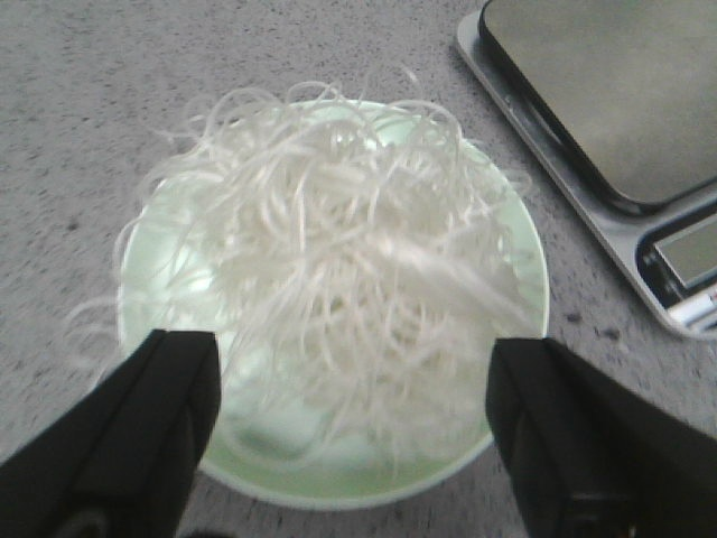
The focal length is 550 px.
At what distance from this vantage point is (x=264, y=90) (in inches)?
12.23

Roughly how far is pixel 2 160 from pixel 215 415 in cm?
24.8

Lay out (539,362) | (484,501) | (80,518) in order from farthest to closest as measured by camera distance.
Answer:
(484,501), (539,362), (80,518)

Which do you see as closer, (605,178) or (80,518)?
(80,518)

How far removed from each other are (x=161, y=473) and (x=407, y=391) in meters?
0.148

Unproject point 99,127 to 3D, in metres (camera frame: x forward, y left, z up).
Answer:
(0.296, 0.139, 0.063)

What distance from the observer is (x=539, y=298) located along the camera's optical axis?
0.772ft

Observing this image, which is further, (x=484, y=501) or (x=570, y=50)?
(x=570, y=50)

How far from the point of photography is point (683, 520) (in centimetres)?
6.6

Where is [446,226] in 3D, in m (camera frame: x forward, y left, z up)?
(0.188, -0.030, 0.006)

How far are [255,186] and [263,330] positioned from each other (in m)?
0.056

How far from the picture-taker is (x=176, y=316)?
0.236m

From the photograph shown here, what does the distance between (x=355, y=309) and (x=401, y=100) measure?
6.15 inches

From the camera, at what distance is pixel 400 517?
0.214 m

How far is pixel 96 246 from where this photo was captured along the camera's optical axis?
0.867 ft

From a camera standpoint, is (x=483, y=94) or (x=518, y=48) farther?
(x=483, y=94)

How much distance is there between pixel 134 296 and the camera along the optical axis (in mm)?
233

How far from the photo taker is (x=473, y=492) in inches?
8.62

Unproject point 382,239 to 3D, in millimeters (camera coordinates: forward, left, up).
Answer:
(185, -8, 2)

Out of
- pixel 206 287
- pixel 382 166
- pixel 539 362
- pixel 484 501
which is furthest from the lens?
pixel 206 287

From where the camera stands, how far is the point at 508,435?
0.097 m

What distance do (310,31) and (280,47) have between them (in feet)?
0.072
